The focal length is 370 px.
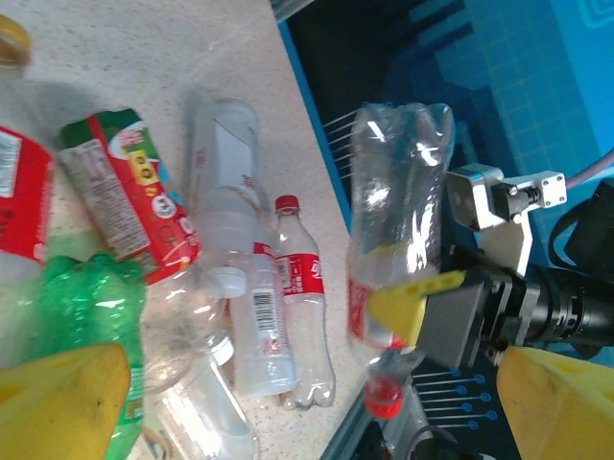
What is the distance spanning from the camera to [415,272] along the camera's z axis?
0.243 metres

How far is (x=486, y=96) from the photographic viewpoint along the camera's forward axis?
61.5 centimetres

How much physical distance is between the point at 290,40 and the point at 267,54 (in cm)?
15.9

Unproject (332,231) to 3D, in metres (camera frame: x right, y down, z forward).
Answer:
(0.043, 0.003, 0.636)

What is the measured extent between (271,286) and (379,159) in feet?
0.591

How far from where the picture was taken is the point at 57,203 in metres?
0.265

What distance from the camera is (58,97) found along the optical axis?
287 millimetres

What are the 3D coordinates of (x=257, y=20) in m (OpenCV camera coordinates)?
(-0.083, -0.353, 0.625)

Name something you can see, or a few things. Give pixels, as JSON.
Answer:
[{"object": "upright clear crumpled bottle", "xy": [398, 191]}]

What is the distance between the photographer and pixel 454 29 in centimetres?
62.0

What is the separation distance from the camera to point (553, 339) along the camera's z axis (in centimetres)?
26.7

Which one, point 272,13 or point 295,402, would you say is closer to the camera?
point 295,402

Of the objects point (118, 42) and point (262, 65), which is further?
point (262, 65)

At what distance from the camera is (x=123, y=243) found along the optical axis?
26.0cm

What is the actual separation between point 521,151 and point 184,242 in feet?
1.859

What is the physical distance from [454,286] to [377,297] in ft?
0.156

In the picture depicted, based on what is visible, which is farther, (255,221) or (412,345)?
(255,221)

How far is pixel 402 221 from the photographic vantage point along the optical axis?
23.4 centimetres
